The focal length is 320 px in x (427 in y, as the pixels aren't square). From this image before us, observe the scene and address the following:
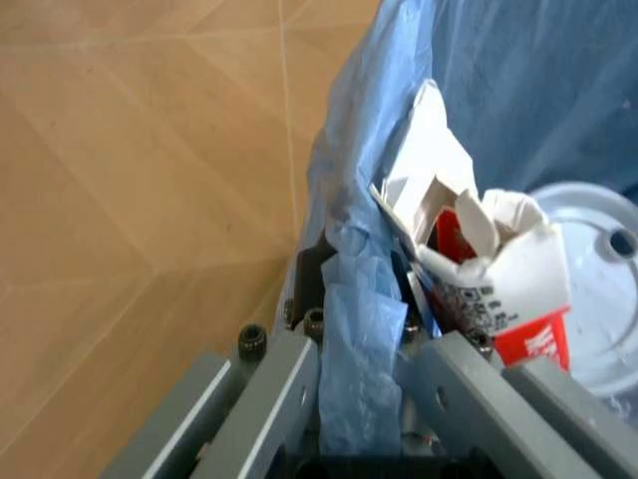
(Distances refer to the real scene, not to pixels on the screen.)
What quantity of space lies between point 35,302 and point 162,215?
188 millimetres

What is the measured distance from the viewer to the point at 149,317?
1.441 feet

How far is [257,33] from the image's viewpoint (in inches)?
25.82

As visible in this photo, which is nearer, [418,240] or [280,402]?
[280,402]

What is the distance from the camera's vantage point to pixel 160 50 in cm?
63.4

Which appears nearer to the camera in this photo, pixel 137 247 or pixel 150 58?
pixel 137 247

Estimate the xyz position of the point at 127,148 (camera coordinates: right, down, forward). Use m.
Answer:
(-0.322, -0.119, 0.545)

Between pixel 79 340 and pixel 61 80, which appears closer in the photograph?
pixel 79 340

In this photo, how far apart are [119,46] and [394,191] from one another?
2.384ft

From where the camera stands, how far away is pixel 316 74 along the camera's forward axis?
616 millimetres

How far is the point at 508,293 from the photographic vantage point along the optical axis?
0.330ft

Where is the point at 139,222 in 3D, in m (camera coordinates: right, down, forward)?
(-0.272, -0.023, 0.493)

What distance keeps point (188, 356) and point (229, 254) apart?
11.9 cm

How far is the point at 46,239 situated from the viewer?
1.575ft

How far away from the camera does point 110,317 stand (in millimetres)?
438

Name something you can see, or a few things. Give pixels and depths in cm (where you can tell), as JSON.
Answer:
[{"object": "white disc", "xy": [597, 289]}, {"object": "red-and-white carton", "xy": [498, 289], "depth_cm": 10.0}]

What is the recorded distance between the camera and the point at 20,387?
405 mm

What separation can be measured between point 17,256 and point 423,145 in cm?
59.7
